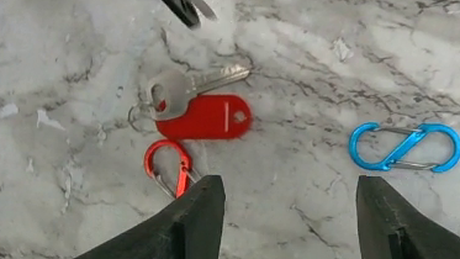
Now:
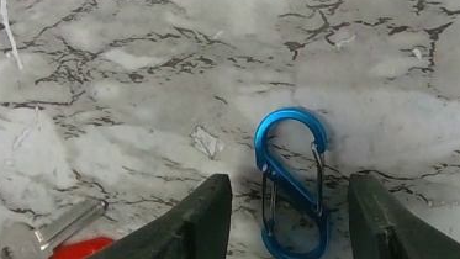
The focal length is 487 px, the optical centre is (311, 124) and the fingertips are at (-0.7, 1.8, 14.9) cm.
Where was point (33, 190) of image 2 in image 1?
[197, 50]
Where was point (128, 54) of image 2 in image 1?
out of view
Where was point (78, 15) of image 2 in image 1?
out of view
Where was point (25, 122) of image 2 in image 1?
[212, 1]
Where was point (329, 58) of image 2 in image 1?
[441, 19]
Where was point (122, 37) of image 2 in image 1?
out of view
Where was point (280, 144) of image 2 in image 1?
[391, 64]
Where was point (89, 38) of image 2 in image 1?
out of view
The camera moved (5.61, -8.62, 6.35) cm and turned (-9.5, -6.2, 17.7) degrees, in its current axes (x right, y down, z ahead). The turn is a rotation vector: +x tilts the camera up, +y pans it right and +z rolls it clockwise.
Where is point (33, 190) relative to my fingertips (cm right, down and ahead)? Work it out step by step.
Same point in image 1: (197, 50)
Lens distortion: small
Without the rotation = (197, 50) rotated by (9.5, 6.2, -17.7) degrees = (218, 0)
Disparity in y = 0 - 190 = -190 px
Pixels from centre = 0 - 124 = -124 px
Depth = (focal length · move down - pixels from centre · move ahead) / disparity = (487 · (-8.62) - (-124) · 6.35) / (-190) = (-4197.94 - (-787.4)) / (-190) = -3410.54 / (-190) = 18.0 cm
Right of the camera = (x - centre x) · depth / focal length = (33 - 311) · 18.0 / 487 = -10.3 cm
Down from the camera = (y - centre y) · depth / focal length = (190 - 124) · 18.0 / 487 = 2.4 cm
Offset = (right, down, depth) - fingertips = (-10.3, 2.4, 18.0) - (-0.7, 1.8, 14.9) = (-9.6, 0.6, 3.1) cm
If I closed now, would that point be between the fingertips? no
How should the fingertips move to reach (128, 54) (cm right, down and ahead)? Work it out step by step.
Same point in image 1: out of view, so can't triangulate
Depth ≈ 15.9 cm
Right of the camera = (x - centre x) · depth / focal length = (128 - 311) · 15.9 / 487 = -6.0 cm
Down from the camera = (y - centre y) · depth / focal length = (54 - 124) · 15.9 / 487 = -2.3 cm
Offset = (right, down, depth) - fingertips = (-6.0, -2.3, 15.9) - (-0.7, 1.8, 14.9) = (-5.3, -4.1, 1.0) cm
If I closed now, would that point be between the fingertips? no
